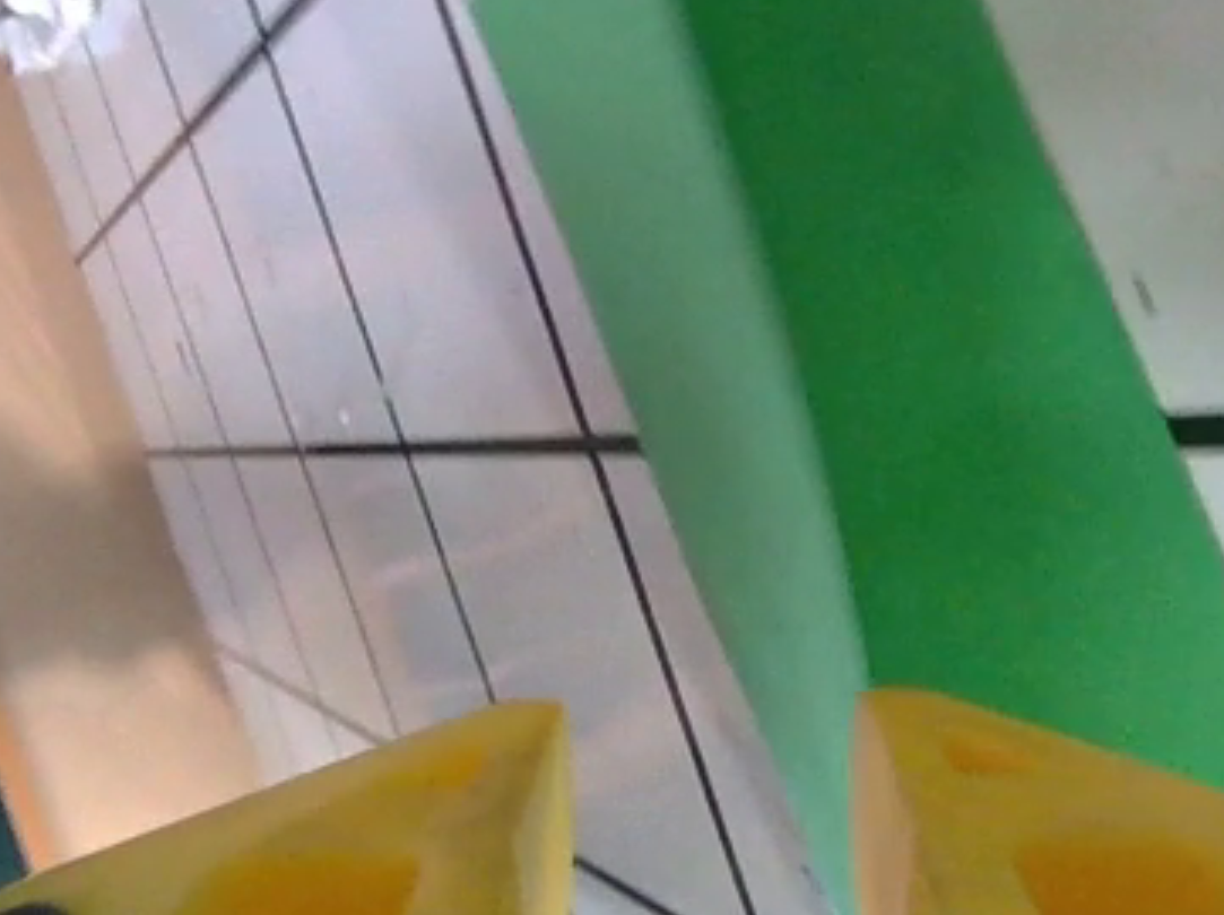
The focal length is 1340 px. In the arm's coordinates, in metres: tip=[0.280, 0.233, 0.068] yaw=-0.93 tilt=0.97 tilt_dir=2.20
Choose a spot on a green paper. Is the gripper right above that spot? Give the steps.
Green paper: at (906, 442)
Spot straight below the gripper: (1220, 486)
Gap right in the image ≈ -0.039 m
Gap up in the image ≈ -0.014 m (measured parallel to the ground, though from here the point appears above the landing spot)
Image right, in the arm's axes = (cos(yaw), sin(yaw)) = (cos(-0.93), sin(-0.93)) = (0.598, -0.802)
Image up, in the arm's axes = (-sin(yaw), cos(yaw)) = (0.802, 0.598)
Move = gap right * image right + gap up * image up = -0.039 * (0.598, -0.802) + (-0.014) * (0.802, 0.598) = (-0.035, 0.023) m
Goal = tip + move = (0.280, 0.233) + (-0.035, 0.023) = (0.245, 0.256) m
Length of the move = sqrt((-0.035)^2 + 0.023^2) = 0.042 m
Lined up (within 0.02 m)? 0.042 >= 0.02, so no
